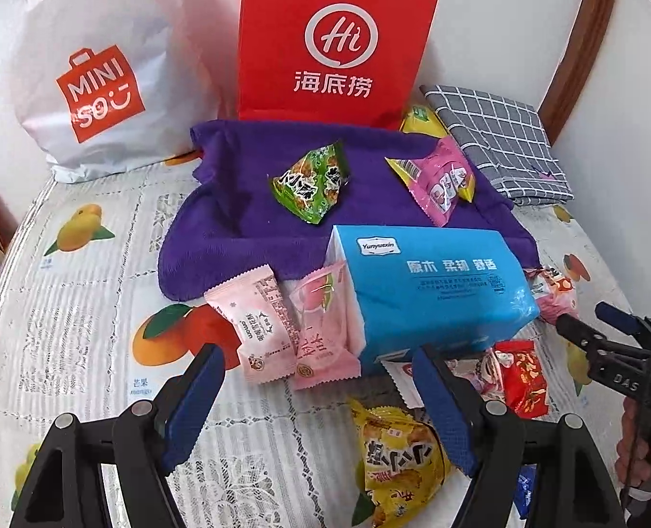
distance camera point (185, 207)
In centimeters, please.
Roughly 21.0 centimeters from the viewpoint.
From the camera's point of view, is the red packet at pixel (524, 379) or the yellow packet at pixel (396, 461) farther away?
The red packet is more distant.
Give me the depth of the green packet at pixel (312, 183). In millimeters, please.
Close to 259 millimeters.
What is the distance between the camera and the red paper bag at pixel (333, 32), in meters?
That's 0.253 meters.
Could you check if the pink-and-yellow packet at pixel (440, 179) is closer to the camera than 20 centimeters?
No
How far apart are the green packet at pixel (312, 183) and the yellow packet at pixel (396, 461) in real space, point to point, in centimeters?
roughly 22.3 centimeters
